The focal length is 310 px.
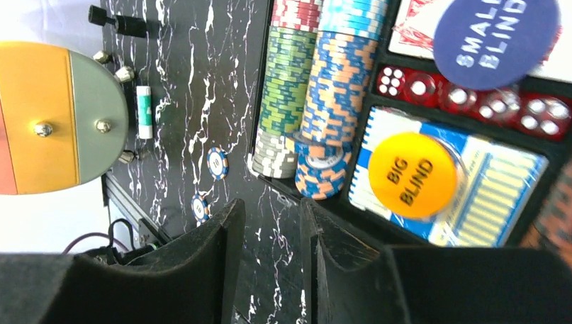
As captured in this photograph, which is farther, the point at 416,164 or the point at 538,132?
the point at 416,164

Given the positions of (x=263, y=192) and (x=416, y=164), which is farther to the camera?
(x=263, y=192)

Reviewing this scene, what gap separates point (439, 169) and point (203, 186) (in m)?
0.319

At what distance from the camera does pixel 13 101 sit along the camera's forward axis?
0.406 m

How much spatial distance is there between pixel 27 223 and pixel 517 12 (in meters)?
0.867

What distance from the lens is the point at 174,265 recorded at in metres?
0.067

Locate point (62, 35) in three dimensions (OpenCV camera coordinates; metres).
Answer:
(-0.427, -0.242, 0.585)

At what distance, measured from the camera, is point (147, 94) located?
1.559ft

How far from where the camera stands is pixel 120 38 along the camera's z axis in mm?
540

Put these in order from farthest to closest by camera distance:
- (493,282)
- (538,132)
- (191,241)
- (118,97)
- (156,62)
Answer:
(118,97)
(156,62)
(538,132)
(191,241)
(493,282)

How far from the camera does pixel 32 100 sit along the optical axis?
41.9 cm

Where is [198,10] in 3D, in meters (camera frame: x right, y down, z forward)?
(-0.102, -0.175, 0.357)

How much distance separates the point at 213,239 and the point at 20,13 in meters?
0.689

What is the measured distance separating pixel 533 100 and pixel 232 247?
146 millimetres

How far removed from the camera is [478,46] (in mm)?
138

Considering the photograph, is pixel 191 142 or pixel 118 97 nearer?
pixel 191 142

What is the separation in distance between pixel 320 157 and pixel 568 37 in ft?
0.455

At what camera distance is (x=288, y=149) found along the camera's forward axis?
234mm

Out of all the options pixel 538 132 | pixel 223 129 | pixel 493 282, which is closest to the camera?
pixel 493 282

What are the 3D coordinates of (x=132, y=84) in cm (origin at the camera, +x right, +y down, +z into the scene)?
(-26.2, -13.3, 52.5)

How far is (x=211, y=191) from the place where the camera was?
1.304 ft

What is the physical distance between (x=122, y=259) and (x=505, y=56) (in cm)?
55.1

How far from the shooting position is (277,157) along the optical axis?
0.772ft
